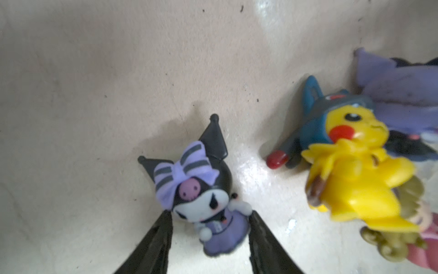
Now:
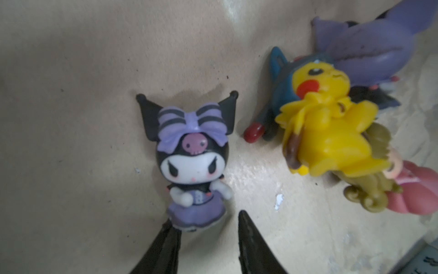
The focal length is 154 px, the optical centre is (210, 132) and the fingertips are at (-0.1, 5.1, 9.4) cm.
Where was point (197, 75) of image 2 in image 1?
[229, 95]
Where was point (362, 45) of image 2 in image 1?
[409, 93]
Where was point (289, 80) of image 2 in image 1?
[323, 119]
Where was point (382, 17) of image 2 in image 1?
[435, 63]
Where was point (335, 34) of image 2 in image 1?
[380, 72]
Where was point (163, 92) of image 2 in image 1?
[194, 108]
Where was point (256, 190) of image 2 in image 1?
[270, 212]
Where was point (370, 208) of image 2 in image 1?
[387, 256]
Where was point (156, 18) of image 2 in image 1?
[196, 36]
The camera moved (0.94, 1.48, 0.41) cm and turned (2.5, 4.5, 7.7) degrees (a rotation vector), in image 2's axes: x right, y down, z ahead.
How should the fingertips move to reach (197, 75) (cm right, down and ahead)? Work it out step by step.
In image 1: (229, 95)
Lens distortion: small
With the camera's turn undone = (229, 95) rotated by (-2.5, -4.5, -7.7) degrees = (212, 101)
Parallax in y = 101 − 75 = 26 px
Pixels from centre = 101 − 132 = -31 px
Depth = (focal length × move down − pixels from centre × move ahead) / parallax = (154 × 1.48 − (-31) × 0.41) / 26 = (227.92 − (-12.71)) / 26 = 240.63 / 26 = 9.3 cm
Right of the camera ≈ -0.8 cm
Down from the camera ≈ -3.2 cm
Offset = (right, down, depth) − fingertips = (-0.8, -3.2, 9.3) − (-0.1, 5.1, 9.4) = (-0.7, -8.3, -0.1) cm
Would closing now pinch that exact spot? no
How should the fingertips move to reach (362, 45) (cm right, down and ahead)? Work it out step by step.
In image 1: (409, 93)
Lens distortion: small, but non-square pixels can throw off triangulation
Estimated depth ≈ 7.9 cm
Right of the camera ≈ 7.8 cm
Down from the camera ≈ -4.1 cm
Offset = (right, down, depth) − fingertips = (7.8, -4.1, 7.9) − (-0.1, 5.1, 9.4) = (7.9, -9.2, -1.5) cm
Would closing now pinch that exact spot? no
